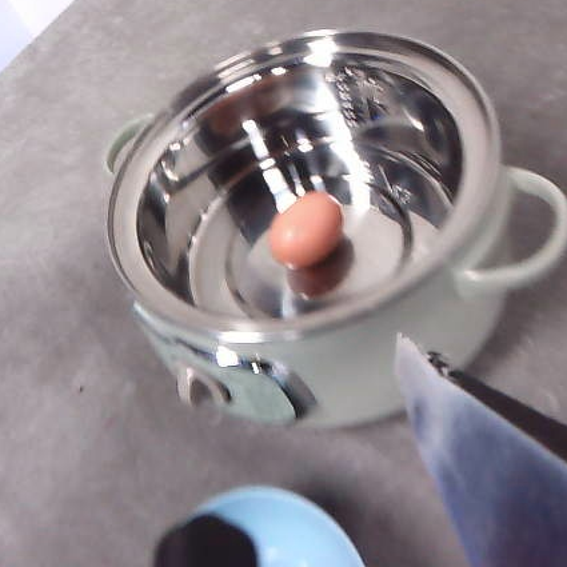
By how much, and which way, is the blue plate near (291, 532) off to the side of the gripper (metres)? 0.054 meters to the right
In the photo, does the brown egg near (307, 232) appear to the left of the hand? no
How big is the sideways gap from the hand to the pot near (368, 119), and which way (metres)? 0.120 meters to the right
In the approach direction, what's the distance between the fingertips and the pot (metres)? 0.308 meters
